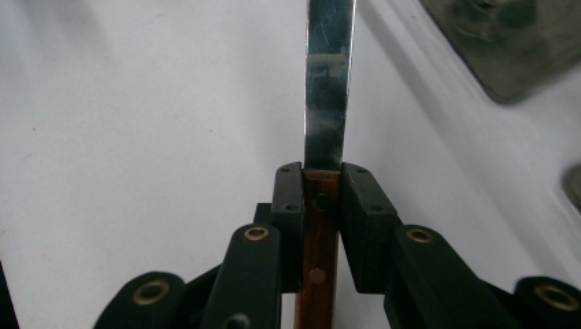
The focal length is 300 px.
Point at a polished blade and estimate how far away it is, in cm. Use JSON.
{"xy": [336, 65], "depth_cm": 8.2}
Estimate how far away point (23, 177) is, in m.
0.166
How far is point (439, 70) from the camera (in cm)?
15.2
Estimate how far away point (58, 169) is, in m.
0.165
